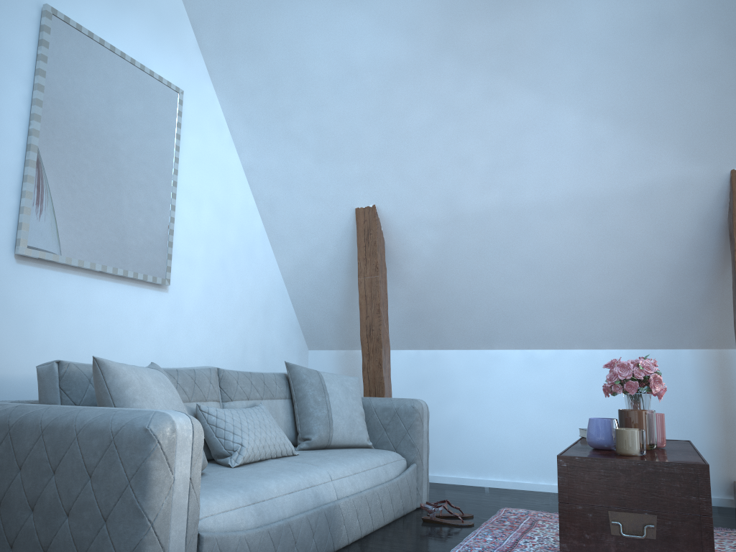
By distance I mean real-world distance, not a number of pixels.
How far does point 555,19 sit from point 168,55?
7.25 ft

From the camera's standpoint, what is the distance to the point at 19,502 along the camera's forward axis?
6.02ft

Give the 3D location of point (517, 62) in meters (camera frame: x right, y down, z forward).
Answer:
(0.82, -1.17, 3.49)

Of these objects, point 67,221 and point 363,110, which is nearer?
point 67,221

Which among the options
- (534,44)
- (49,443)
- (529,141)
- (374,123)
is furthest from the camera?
(374,123)

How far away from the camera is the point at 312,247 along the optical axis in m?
4.61

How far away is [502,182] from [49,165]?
2.47m

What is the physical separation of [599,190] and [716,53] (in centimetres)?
90

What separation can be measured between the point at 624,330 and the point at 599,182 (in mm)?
1066

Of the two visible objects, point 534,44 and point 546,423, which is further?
point 546,423

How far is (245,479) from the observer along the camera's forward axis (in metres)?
2.38

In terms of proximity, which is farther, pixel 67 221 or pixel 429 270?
pixel 429 270

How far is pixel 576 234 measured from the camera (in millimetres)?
3910

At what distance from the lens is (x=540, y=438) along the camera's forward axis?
171 inches

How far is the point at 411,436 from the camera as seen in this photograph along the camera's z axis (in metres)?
3.66

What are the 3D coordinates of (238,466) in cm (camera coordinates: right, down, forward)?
(-54, 80, 267)

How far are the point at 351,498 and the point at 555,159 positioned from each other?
2.21 meters

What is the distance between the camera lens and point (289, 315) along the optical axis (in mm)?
4914

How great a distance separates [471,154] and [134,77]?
6.44 feet

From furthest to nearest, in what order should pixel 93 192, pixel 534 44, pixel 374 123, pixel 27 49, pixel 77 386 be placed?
pixel 374 123 > pixel 534 44 > pixel 93 192 > pixel 27 49 > pixel 77 386

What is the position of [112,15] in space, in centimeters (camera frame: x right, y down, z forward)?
(-136, -138, 338)

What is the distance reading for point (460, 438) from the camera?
457 cm

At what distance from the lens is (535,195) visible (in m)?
3.86
